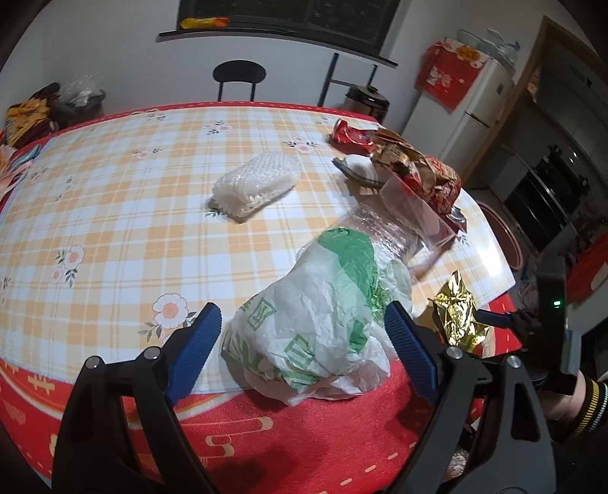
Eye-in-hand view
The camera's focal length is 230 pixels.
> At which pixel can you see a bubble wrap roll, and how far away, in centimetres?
258,182, 27.2 cm
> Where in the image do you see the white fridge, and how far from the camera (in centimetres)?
471,103, 106.5 cm
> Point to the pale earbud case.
I don't see the pale earbud case anywhere in the frame.
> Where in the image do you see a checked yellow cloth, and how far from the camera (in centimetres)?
114,198, 26.5 cm
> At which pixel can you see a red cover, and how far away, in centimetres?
304,437, 16.2 cm
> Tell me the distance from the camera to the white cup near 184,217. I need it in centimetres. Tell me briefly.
I don't see any white cup in this image.
